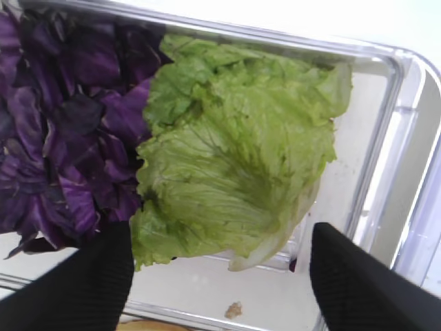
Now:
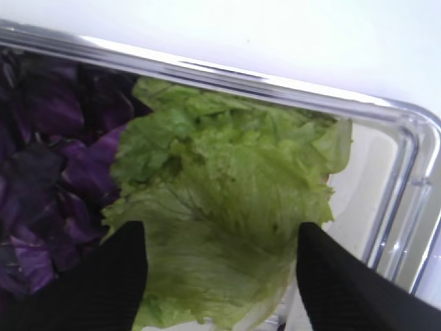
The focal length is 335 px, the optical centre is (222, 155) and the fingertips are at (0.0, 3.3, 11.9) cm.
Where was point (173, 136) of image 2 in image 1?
[195, 81]
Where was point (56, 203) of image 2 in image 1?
[97, 145]
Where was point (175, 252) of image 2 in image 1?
[198, 188]
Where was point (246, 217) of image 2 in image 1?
[259, 149]
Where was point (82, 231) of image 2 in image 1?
[119, 170]
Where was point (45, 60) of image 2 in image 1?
[89, 17]
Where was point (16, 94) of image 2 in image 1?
[64, 48]
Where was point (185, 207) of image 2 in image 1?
[206, 146]
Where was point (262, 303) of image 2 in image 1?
[274, 235]
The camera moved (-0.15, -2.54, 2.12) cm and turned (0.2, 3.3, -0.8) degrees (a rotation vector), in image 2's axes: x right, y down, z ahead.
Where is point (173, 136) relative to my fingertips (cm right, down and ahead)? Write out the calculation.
Match in image 1: (195, 81)
Lens distortion: small
Corrected for the turn = (195, 81) rotated by (-0.2, -3.3, 0.8) degrees = (177, 81)
Shift in y = 81 - 136 = -55 px
Pixels from centre = 81 - 155 = -74 px
Depth = (focal length * move down - pixels from centre * move ahead) / shift = (335 * (-2.54) - (-74) * 2.12) / (-55) = (-850.9 - (-156.88)) / (-55) = -694.02 / (-55) = 12.6 cm
Right of the camera = (x - centre x) * depth / focal length = (173 - 222) * 12.6 / 335 = -1.8 cm
Down from the camera = (y - centre y) * depth / focal length = (136 - 155) * 12.6 / 335 = -0.7 cm
Offset = (right, down, depth) - fingertips = (-1.8, -0.7, 12.6) - (0.0, 3.3, 11.9) = (-1.8, -4.0, 0.7) cm
Between the fingers? no
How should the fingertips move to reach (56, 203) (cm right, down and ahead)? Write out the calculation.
Match in image 1: (97, 145)
Lens distortion: small
Corrected for the turn = (97, 145) rotated by (-0.2, -3.3, 0.8) degrees = (75, 144)
Shift in y = 144 - 203 = -59 px
Pixels from centre = 144 - 155 = -11 px
Depth = (focal length * move down - pixels from centre * move ahead) / shift = (335 * (-2.54) - (-11) * 2.12) / (-59) = (-850.9 - (-23.32)) / (-59) = -827.58 / (-59) = 14.0 cm
Right of the camera = (x - centre x) * depth / focal length = (56 - 222) * 14.0 / 335 = -6.9 cm
Down from the camera = (y - centre y) * depth / focal length = (203 - 155) * 14.0 / 335 = 2.0 cm
Offset = (right, down, depth) - fingertips = (-6.9, 2.0, 14.0) - (0.0, 3.3, 11.9) = (-6.9, -1.3, 2.1) cm
Between the fingers? no
